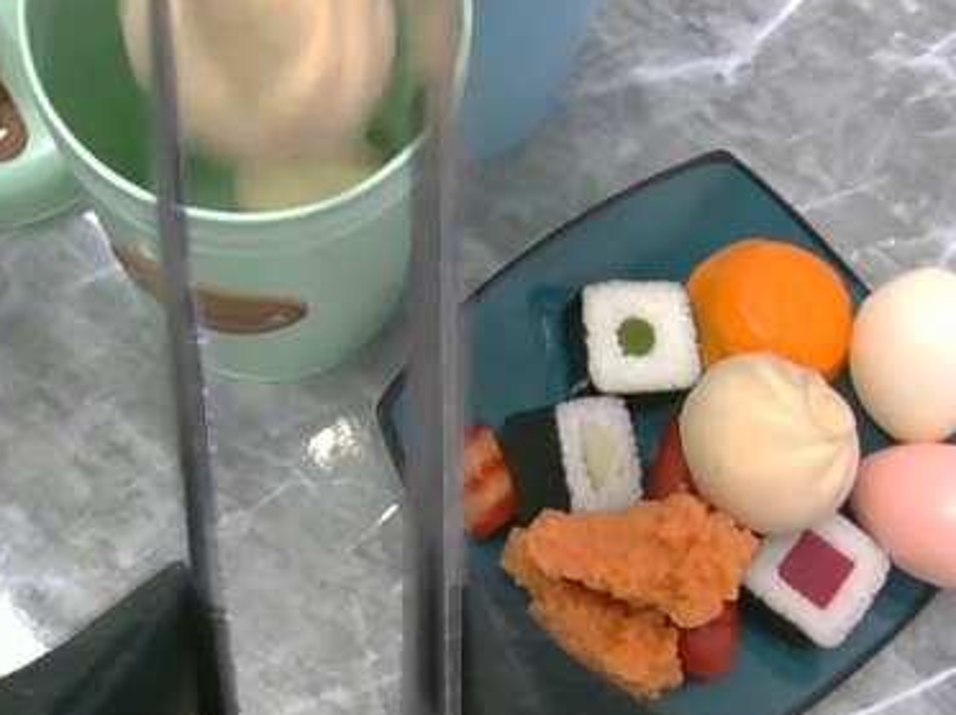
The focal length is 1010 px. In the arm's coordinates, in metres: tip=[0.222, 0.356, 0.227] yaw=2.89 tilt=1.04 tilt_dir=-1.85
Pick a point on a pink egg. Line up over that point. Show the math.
Pink egg: pixel (952, 516)
Spot straight below the gripper: (325, 610)
Gap right in the picture: about 0.203 m
Gap up in the picture: about 0.029 m
Picture right, in the arm's axes = (cos(yaw), sin(yaw)) = (cos(2.89), sin(2.89)) = (-0.969, 0.249)
Picture up, in the arm's axes = (-sin(yaw), cos(yaw)) = (-0.249, -0.969)
Move = gap right * picture right + gap up * picture up = 0.203 * (-0.969, 0.249) + 0.029 * (-0.249, -0.969) = (-0.204, 0.022) m
Goal = tip + move = (0.222, 0.356) + (-0.204, 0.022) = (0.018, 0.378) m
Length of the move = sqrt((-0.204)^2 + 0.022^2) = 0.205 m
Lined up before the move (within 0.02 m)? 0.205 >= 0.02, so no
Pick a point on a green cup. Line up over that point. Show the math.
Green cup: pixel (298, 285)
Spot straight below the gripper: (325, 610)
Gap right in the picture: about -0.008 m
Gap up in the picture: about 0.084 m
Picture right, in the arm's axes = (cos(yaw), sin(yaw)) = (cos(2.89), sin(2.89)) = (-0.969, 0.249)
Picture up, in the arm's axes = (-sin(yaw), cos(yaw)) = (-0.249, -0.969)
Move = gap right * picture right + gap up * picture up = -0.008 * (-0.969, 0.249) + 0.084 * (-0.249, -0.969) = (-0.013, -0.083) m
Goal = tip + move = (0.222, 0.356) + (-0.013, -0.083) = (0.209, 0.273) m
Length of the move = sqrt((-0.013)^2 + (-0.083)^2) = 0.084 m
Lined up before the move (within 0.02 m)? 0.084 >= 0.02, so no
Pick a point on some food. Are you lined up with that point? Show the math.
Food: pixel (931, 331)
Spot straight below the gripper: (325, 610)
Gap right in the picture: about 0.199 m
Gap up in the picture: about 0.089 m
Picture right, in the arm's axes = (cos(yaw), sin(yaw)) = (cos(2.89), sin(2.89)) = (-0.969, 0.249)
Picture up, in the arm's axes = (-sin(yaw), cos(yaw)) = (-0.249, -0.969)
Move = gap right * picture right + gap up * picture up = 0.199 * (-0.969, 0.249) + 0.089 * (-0.249, -0.969) = (-0.215, -0.037) m
Goal = tip + move = (0.222, 0.356) + (-0.215, -0.037) = (0.007, 0.319) m
Length of the move = sqrt((-0.215)^2 + (-0.037)^2) = 0.218 m
Lined up (within 0.02 m)? 0.218 >= 0.02, so no
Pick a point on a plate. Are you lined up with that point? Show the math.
Plate: pixel (657, 229)
Spot straight below the gripper: (325, 610)
Gap right in the picture: about 0.122 m
Gap up in the picture: about 0.138 m
Picture right, in the arm's axes = (cos(yaw), sin(yaw)) = (cos(2.89), sin(2.89)) = (-0.969, 0.249)
Picture up, in the arm's axes = (-sin(yaw), cos(yaw)) = (-0.249, -0.969)
Move = gap right * picture right + gap up * picture up = 0.122 * (-0.969, 0.249) + 0.138 * (-0.249, -0.969) = (-0.153, -0.103) m
Goal = tip + move = (0.222, 0.356) + (-0.153, -0.103) = (0.069, 0.253) m
Length of the move = sqrt((-0.153)^2 + (-0.103)^2) = 0.184 m
Lined up (within 0.02 m)? 0.184 >= 0.02, so no
